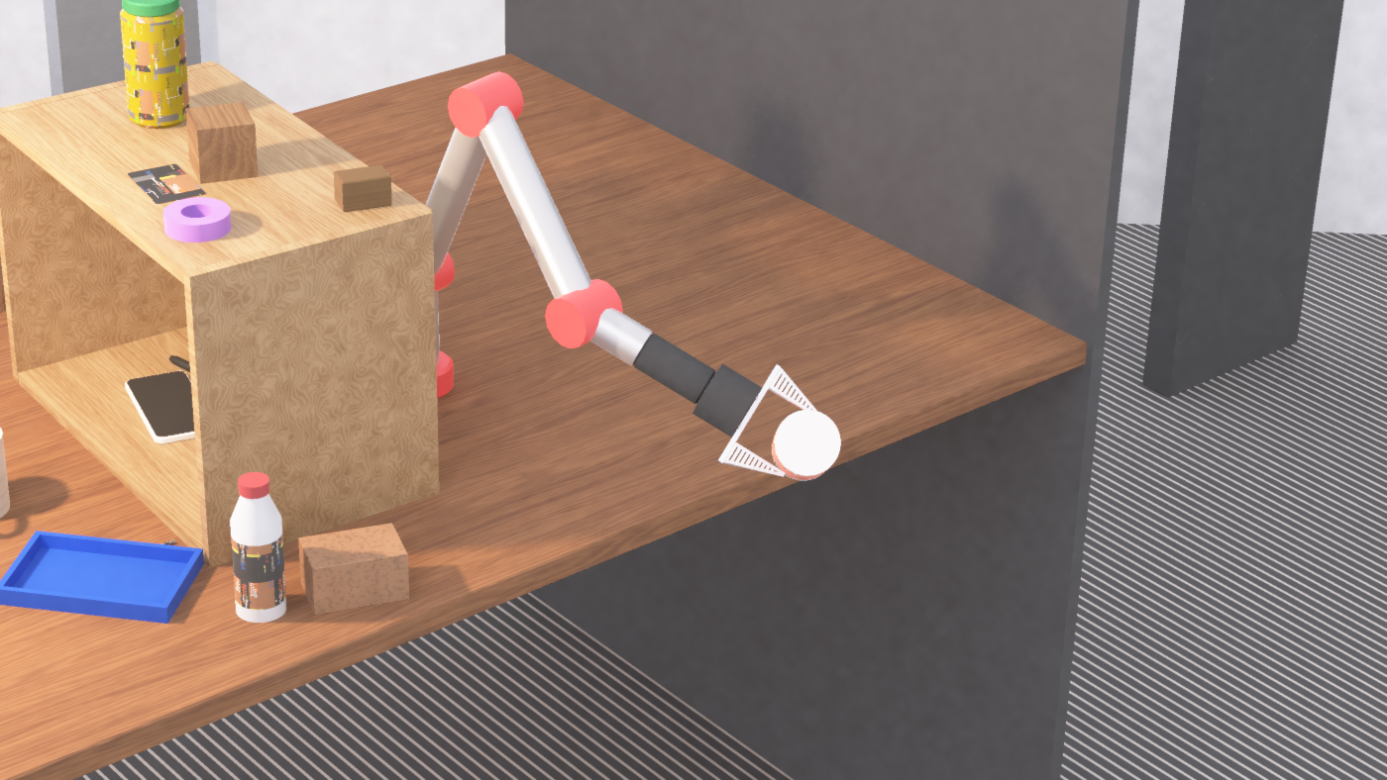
What's the camera depth reading for the box seen at (354,568)?
approx. 2.83 meters
I want to know how far pixel (504,401) is from the camera.
approx. 3.23 meters
How far is pixel (388,165) from me, looking through this camera?
approx. 3.80 meters
Let me check the distance from the box seen at (354,568) to the card seen at (165,183).
approx. 0.46 meters
Roughly how far is the phone seen at (164,405) from the bottle seen at (258,551) in the actual scene?
approx. 0.44 meters
